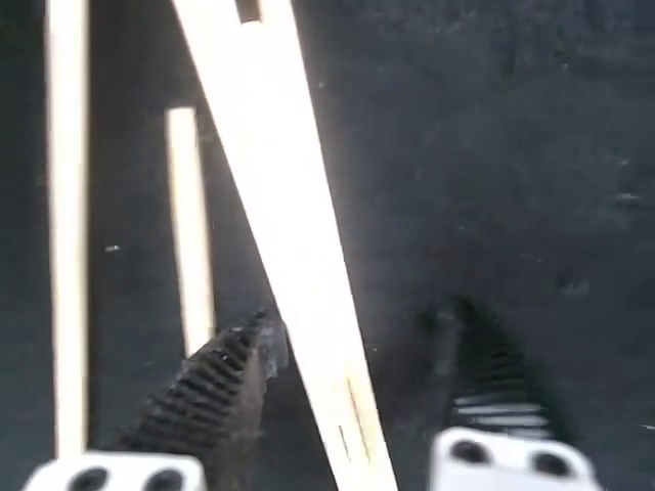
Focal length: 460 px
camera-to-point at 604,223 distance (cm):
11.0
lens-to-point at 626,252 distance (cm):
11.4
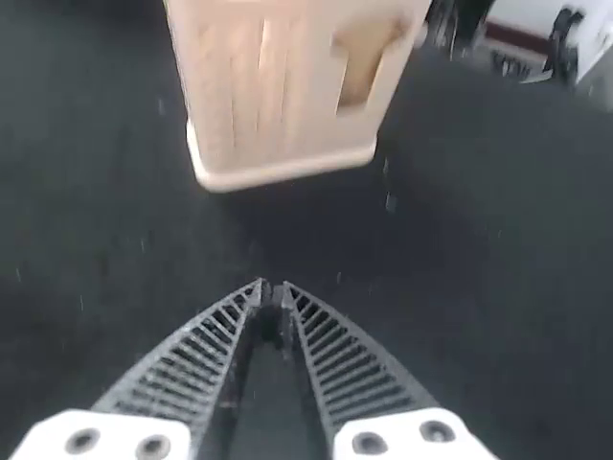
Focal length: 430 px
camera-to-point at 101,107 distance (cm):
33.1
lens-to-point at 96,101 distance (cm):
33.4
